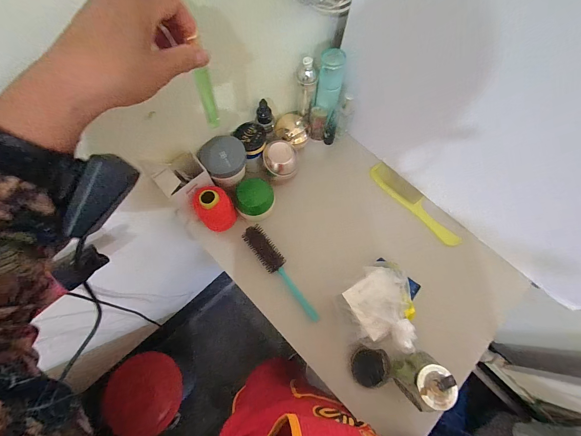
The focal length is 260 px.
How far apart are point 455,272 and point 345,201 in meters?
0.240

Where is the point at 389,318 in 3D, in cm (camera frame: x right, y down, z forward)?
(14.4, 14.6, 38.4)

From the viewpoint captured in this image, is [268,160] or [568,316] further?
[568,316]

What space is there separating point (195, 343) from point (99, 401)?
0.338 meters

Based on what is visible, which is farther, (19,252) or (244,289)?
(244,289)

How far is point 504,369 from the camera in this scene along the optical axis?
2.816ft

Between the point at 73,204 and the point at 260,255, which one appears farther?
the point at 260,255

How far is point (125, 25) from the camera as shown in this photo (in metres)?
0.188

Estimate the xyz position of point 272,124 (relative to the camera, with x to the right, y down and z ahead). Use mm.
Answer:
(-35, -176, 493)

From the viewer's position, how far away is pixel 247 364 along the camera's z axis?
112.0cm

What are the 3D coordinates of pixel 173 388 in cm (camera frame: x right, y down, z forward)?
(-38.2, 55.7, 86.2)

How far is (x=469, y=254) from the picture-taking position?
19.28 inches

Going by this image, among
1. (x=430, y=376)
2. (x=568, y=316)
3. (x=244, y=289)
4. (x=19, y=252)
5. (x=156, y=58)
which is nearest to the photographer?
(x=19, y=252)

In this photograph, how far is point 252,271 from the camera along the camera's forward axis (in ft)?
1.536

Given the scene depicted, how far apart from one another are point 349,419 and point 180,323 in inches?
33.97

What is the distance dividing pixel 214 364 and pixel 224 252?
833 mm

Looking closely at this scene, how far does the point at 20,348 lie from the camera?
0.194 metres

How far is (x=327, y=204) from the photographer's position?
0.537m

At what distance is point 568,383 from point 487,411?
1.541 feet

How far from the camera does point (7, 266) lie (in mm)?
180

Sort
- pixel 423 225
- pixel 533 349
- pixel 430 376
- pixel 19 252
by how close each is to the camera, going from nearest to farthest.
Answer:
pixel 19 252 < pixel 430 376 < pixel 423 225 < pixel 533 349

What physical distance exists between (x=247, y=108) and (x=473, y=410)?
136.4cm

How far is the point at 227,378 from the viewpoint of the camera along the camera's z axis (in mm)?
1082
